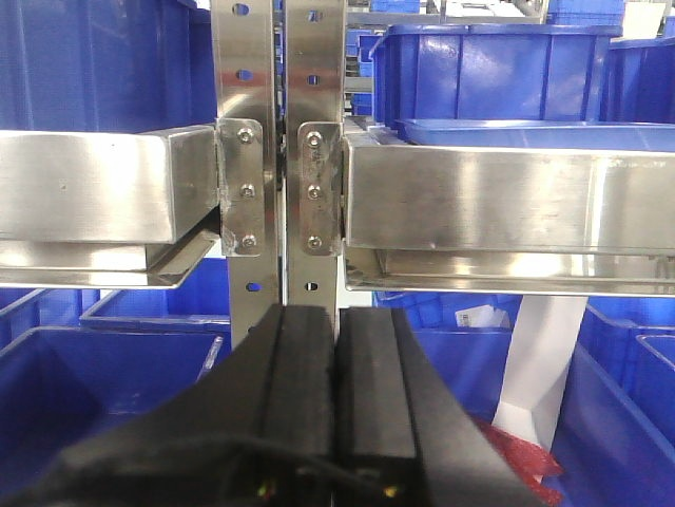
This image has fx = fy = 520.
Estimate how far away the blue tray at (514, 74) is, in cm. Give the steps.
Real span ≈ 35.0 cm
Edges: (375, 76), (603, 73)
Span in the image = sqrt((603 - 375)^2 + (76 - 73)^2) = 228 px
Distance = focal length * real span / span in the image = 520 * 35.0 / 228 = 79.8 cm
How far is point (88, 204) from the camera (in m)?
0.309
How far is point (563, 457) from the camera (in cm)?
86.0
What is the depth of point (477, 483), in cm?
6.4
